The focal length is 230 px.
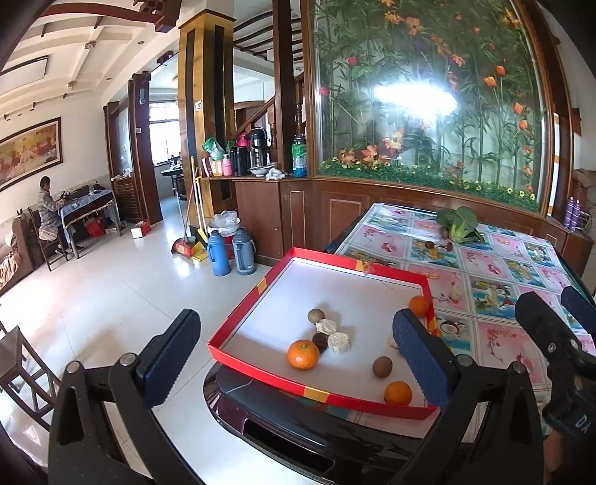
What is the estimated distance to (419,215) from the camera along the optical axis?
71.4cm

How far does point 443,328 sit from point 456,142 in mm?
1409

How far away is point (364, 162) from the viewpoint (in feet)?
4.677

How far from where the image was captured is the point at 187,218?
2.190 m

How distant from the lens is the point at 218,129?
1.900 m

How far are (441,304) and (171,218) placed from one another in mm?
3734

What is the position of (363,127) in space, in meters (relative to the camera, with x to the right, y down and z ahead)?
(0.456, -0.796, 1.353)

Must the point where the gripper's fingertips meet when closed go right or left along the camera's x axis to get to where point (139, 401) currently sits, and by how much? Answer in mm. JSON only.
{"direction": "left", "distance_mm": 43}

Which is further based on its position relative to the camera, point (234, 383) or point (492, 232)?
point (492, 232)

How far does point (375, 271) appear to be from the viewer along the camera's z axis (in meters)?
0.397

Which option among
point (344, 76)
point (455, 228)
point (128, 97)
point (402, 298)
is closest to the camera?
point (402, 298)

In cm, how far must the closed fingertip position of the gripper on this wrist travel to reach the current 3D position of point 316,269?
29.4

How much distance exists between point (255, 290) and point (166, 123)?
16.977 ft

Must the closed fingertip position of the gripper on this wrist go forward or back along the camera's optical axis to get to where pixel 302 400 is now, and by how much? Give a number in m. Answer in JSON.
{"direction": "forward", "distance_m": 0.075}

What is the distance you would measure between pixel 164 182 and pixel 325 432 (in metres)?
4.789

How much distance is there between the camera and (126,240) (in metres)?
2.554

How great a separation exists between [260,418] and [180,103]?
2512 millimetres

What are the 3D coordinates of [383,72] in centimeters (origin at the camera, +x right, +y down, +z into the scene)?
(58.1, -114.3, 111.3)

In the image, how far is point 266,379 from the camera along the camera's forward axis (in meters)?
0.214

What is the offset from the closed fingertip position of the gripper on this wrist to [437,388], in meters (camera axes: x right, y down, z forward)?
(0.049, 0.014, -0.074)

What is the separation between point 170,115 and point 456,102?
16.877 feet

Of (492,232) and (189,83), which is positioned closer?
(492,232)

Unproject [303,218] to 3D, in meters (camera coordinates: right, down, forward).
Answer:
(0.058, -0.206, 1.711)

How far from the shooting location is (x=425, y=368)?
0.222 ft

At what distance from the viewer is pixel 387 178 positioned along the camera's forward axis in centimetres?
140.3

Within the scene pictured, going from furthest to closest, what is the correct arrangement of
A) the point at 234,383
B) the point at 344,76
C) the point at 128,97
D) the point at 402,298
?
the point at 128,97 → the point at 344,76 → the point at 402,298 → the point at 234,383

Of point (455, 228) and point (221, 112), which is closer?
point (455, 228)
